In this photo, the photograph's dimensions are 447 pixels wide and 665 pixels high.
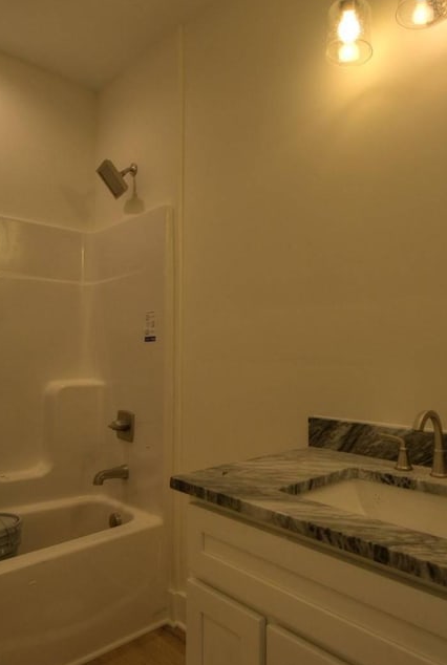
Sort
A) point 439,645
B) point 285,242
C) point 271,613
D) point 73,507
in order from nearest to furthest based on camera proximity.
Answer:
point 439,645
point 271,613
point 285,242
point 73,507

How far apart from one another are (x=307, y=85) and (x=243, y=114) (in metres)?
0.32

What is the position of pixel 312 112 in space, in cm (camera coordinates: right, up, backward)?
(30, 73, -150)

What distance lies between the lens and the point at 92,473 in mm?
2443

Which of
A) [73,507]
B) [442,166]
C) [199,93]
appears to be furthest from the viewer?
[73,507]

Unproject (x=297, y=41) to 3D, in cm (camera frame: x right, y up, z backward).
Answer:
(26, 100, -157)

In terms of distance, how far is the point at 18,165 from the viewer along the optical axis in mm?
2455

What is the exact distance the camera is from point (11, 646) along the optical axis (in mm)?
1555

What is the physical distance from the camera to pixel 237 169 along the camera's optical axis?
1.77m

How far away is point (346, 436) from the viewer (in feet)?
4.28

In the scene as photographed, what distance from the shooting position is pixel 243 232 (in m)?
1.72

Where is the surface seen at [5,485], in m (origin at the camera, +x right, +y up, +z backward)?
(-1.02, -0.73, -2.21)

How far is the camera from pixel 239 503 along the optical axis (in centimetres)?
87

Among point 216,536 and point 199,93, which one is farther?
point 199,93

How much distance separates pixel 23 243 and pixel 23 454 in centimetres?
107

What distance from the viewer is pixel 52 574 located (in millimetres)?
1654

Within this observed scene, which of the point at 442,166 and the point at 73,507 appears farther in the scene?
the point at 73,507

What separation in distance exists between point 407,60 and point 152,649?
7.32 ft

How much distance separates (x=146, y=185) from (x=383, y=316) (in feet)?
4.83

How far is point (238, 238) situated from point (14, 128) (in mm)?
1496

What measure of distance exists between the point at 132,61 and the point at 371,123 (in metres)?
1.63

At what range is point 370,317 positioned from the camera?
1.29 m

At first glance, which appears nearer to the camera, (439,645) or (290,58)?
(439,645)
